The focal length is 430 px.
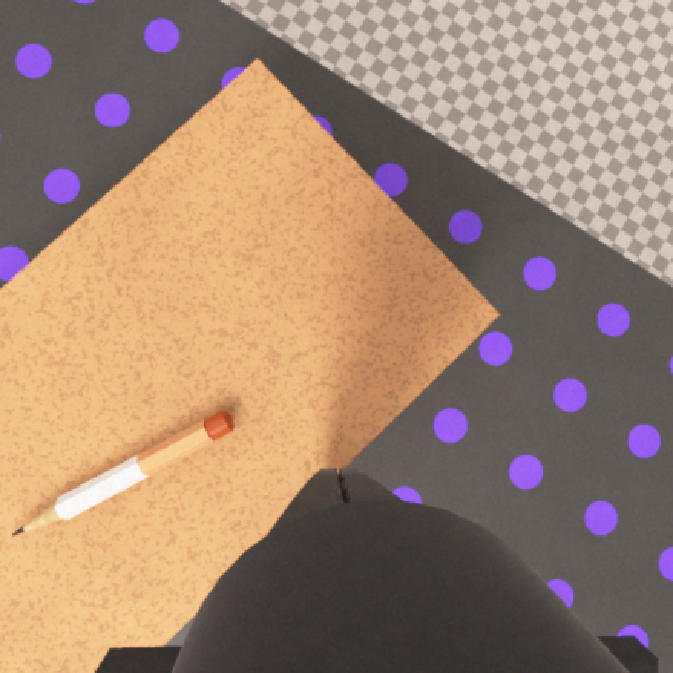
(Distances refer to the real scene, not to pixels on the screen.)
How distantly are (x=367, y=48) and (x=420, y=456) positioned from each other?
3.132 ft

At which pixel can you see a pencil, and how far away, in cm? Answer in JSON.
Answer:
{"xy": [134, 471], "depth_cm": 15.4}

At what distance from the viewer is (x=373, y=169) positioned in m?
0.231

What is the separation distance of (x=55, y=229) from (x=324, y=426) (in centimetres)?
17.6

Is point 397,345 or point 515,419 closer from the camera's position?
point 397,345

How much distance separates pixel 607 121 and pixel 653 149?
0.120 metres

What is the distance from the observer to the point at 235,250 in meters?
0.165

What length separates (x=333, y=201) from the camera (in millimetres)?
168

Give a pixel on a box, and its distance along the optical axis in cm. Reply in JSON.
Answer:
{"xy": [131, 361], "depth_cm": 16.1}

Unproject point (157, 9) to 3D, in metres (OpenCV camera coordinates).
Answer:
(-0.097, -0.177, 0.219)

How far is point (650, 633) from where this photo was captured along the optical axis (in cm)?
24.9

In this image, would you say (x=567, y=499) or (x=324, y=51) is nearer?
(x=567, y=499)

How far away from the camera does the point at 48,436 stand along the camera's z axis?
0.159 meters

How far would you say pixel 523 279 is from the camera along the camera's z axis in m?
0.240

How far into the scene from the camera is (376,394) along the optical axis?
17.1cm

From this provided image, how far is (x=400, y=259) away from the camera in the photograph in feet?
0.561

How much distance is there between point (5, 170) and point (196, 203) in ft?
0.440

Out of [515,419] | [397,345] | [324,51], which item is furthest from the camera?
[324,51]

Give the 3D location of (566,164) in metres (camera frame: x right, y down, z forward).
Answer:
(0.500, -0.376, 0.943)
